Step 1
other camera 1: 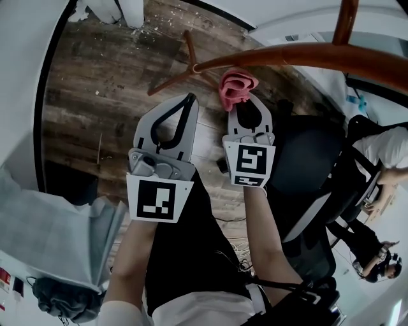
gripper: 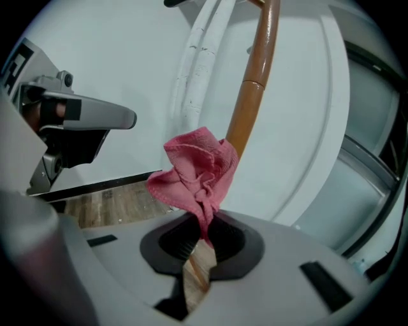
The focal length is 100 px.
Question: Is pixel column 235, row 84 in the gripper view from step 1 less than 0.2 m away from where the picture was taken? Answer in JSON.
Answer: {"estimate": false}

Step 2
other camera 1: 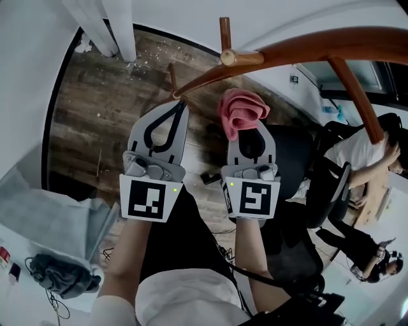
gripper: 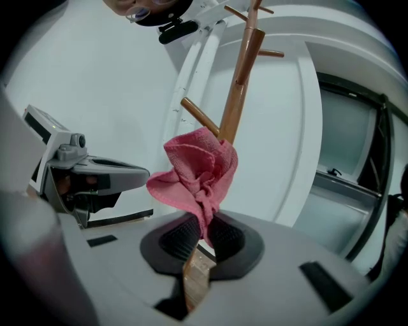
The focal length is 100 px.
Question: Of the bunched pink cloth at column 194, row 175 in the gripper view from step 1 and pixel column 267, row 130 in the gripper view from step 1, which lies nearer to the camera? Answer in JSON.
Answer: {"estimate": "bunched pink cloth at column 194, row 175 in the gripper view from step 1"}

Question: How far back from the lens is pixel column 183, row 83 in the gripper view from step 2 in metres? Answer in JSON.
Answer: {"estimate_m": 0.432}

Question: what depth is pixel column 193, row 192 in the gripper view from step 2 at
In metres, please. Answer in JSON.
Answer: {"estimate_m": 0.097}

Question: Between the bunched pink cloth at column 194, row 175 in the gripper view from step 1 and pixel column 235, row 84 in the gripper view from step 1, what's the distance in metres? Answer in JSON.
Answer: {"estimate_m": 0.508}

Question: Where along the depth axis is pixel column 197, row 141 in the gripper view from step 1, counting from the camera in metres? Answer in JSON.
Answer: {"estimate_m": 0.090}

